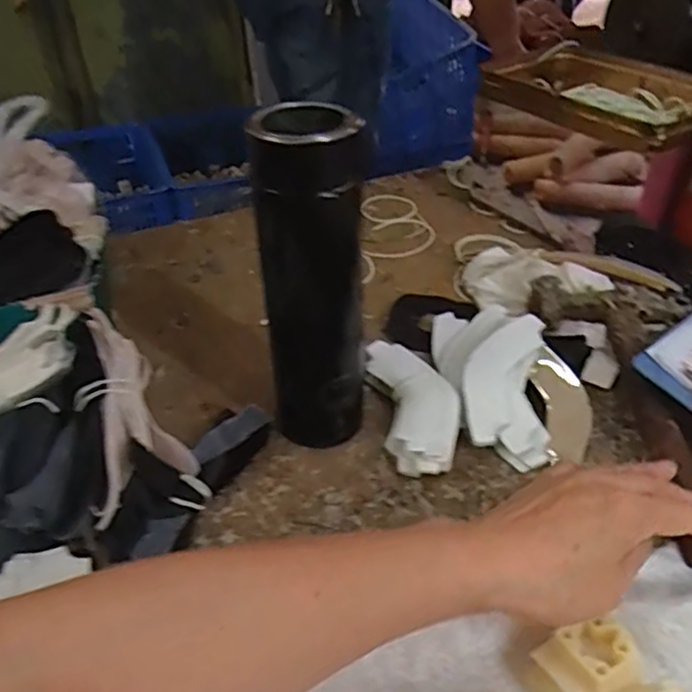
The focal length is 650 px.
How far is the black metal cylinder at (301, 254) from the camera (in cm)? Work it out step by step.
Edges: (308, 101), (308, 446)
Real size ≈ 22.1 cm
Size in the image = 446 − 101 = 345 px
Distance = focal length × real size / size in the image = 650 × 22.1 / 345 = 41.6 cm
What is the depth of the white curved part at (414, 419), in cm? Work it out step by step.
Edges: (381, 340), (419, 476)
Real size ≈ 10.4 cm
Size in the image = √((419 − 381)² + (476 − 340)²) = 141 px
Distance = focal length × real size / size in the image = 650 × 10.4 / 141 = 47.9 cm
